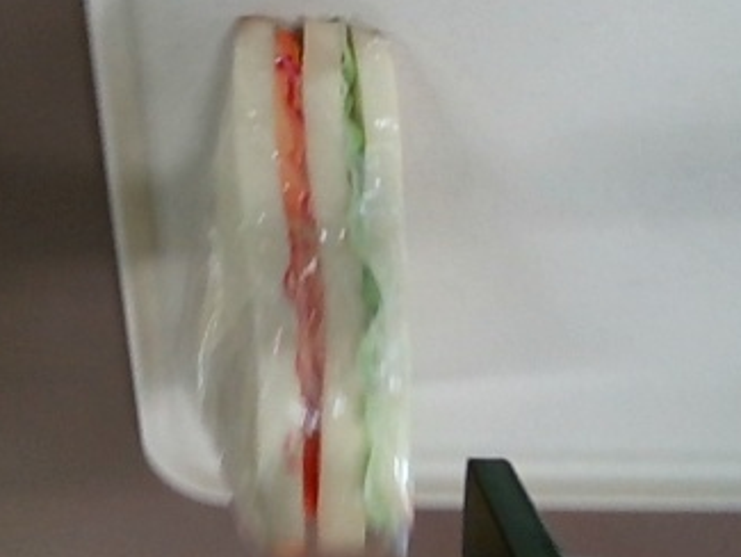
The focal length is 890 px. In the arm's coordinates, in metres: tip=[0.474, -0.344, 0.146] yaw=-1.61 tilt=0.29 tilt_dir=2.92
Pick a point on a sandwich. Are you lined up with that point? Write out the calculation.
Sandwich: at (315, 309)
Going straight down, the gripper lands at: (248, 226)
Gap right in the image ~ 0.019 m
Gap up in the image ~ -0.017 m
Image right, in the arm's axes = (cos(yaw), sin(yaw)) = (cos(-1.61), sin(-1.61)) = (-0.039, -0.999)
Image up, in the arm's axes = (-sin(yaw), cos(yaw)) = (0.999, -0.039)
Move = gap right * image right + gap up * image up = 0.019 * (-0.039, -0.999) + (-0.017) * (0.999, -0.039) = (-0.018, -0.018) m
New position = tip + move = (0.474, -0.344) + (-0.018, -0.018) = (0.456, -0.362) m
Length of the move = sqrt((-0.018)**2 + (-0.018)**2) = 0.025 m
Lined up (within 0.02 m)? 0.025 >= 0.02, so no
